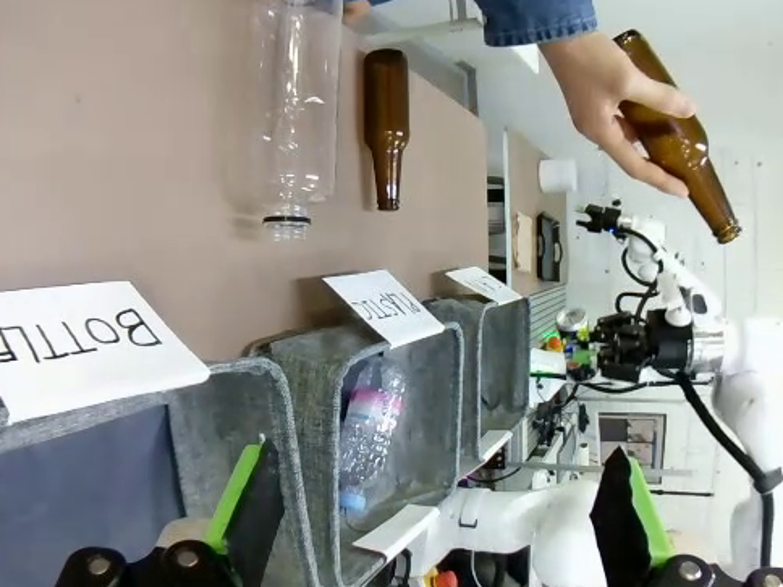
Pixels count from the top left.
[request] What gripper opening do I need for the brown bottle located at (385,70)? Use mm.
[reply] 52mm.
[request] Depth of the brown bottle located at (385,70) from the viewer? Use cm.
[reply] 64.9cm.
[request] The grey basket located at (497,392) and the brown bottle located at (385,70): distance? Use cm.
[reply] 61.1cm.
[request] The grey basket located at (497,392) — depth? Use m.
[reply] 1.044m.
